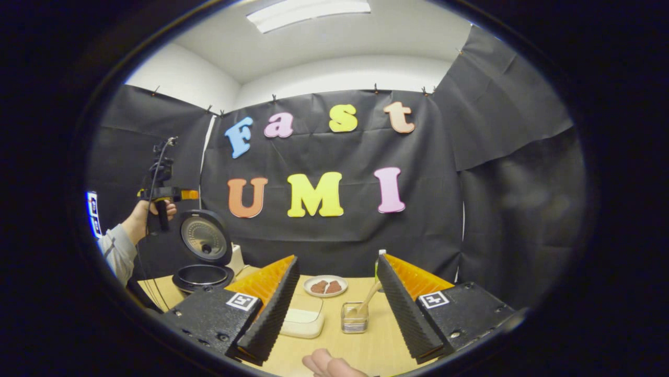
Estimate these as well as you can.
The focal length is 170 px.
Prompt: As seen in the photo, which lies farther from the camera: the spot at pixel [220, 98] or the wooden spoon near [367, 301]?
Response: the spot at pixel [220, 98]

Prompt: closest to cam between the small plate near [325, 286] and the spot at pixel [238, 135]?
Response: the small plate near [325, 286]

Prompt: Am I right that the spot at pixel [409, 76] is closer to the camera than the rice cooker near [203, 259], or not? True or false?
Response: false

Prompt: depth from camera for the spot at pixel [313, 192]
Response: 103.2 centimetres

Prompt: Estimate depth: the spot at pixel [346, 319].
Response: 34.9 centimetres

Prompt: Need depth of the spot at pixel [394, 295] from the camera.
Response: 9.2 centimetres

